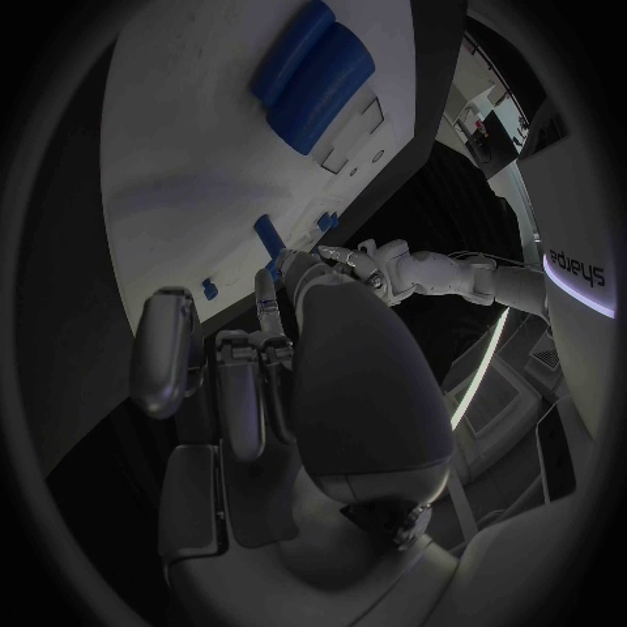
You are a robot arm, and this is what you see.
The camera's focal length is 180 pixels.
[request] Quick one: depth of the spot at [393, 173]?
a) 34 centimeters b) 70 centimeters
[reply] a)
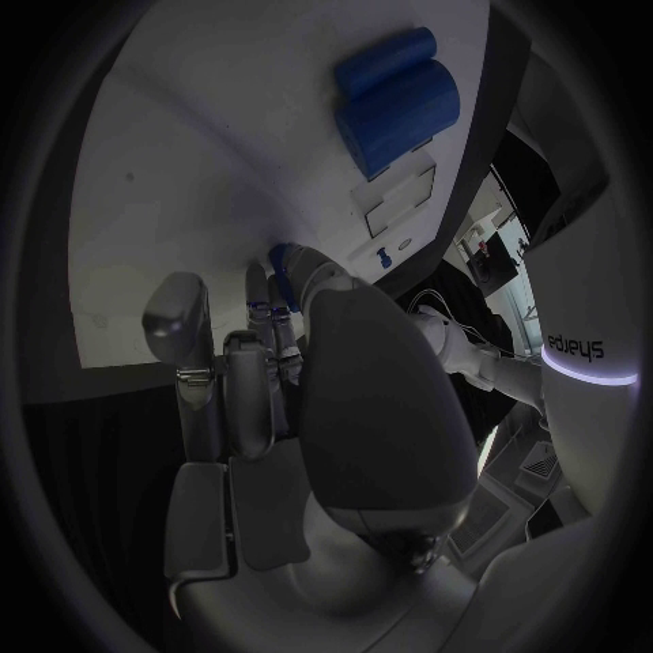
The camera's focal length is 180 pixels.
[request] Quick one: depth of the spot at [276, 172]?
a) 17 centimeters b) 2 centimeters c) 8 centimeters d) 4 centimeters
[reply] c)
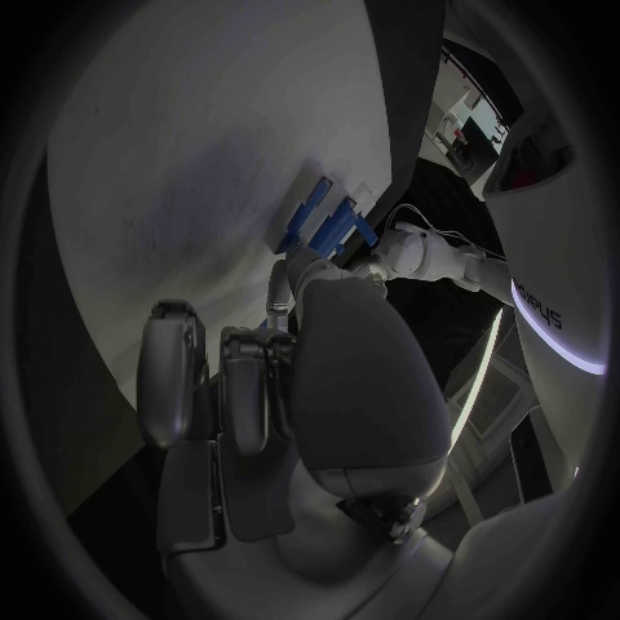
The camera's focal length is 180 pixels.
[request] Quick one: depth of the spot at [452, 289]?
a) 64 centimeters b) 93 centimeters
[reply] b)
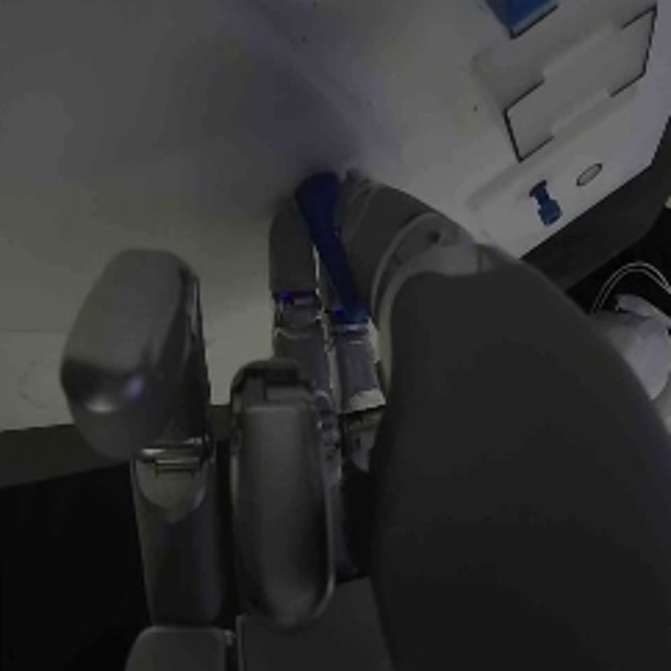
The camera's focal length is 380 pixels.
[request] Quick one: depth of the spot at [356, 123]?
a) 4 centimeters b) 11 centimeters c) 7 centimeters
[reply] b)
